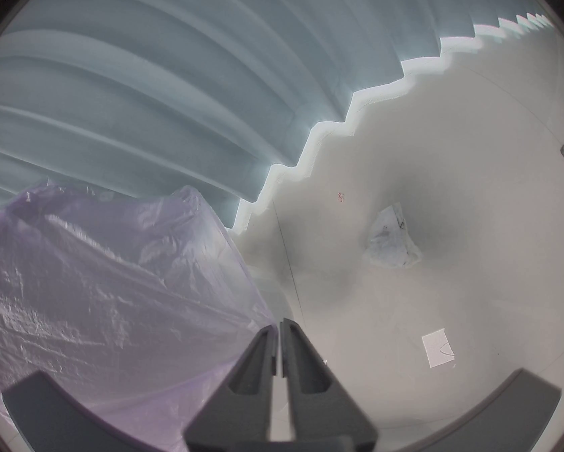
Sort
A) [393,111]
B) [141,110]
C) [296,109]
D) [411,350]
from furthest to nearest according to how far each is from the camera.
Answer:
[296,109] > [393,111] > [141,110] > [411,350]

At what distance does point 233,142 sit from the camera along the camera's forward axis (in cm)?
53.2

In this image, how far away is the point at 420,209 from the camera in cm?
30.6

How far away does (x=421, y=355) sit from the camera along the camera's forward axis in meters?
0.216

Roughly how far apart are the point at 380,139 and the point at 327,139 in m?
0.186

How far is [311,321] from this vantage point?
1.324 feet

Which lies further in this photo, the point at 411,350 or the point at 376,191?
the point at 376,191

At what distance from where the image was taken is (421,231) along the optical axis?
0.295 meters

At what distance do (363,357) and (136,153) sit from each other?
0.751 meters

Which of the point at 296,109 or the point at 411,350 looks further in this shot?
the point at 296,109

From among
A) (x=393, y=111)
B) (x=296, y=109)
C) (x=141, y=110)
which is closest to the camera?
(x=141, y=110)

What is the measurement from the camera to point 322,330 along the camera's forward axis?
1.230 ft

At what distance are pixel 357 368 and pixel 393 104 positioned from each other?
70.2 centimetres

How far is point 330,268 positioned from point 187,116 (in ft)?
1.900

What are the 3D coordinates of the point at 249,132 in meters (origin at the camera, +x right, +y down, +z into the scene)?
(-0.088, -0.255, 0.440)

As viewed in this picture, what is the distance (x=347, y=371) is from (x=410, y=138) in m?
0.575

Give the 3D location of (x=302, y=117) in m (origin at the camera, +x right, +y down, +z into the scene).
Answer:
(0.068, -0.356, 0.520)

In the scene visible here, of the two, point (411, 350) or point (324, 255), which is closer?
point (411, 350)

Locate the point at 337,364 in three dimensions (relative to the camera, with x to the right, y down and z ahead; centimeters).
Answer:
(13.0, 31.6, 31.9)

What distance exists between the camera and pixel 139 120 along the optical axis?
1.114 feet

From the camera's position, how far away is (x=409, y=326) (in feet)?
0.835

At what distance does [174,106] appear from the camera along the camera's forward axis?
0.382 meters

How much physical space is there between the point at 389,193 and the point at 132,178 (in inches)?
29.75
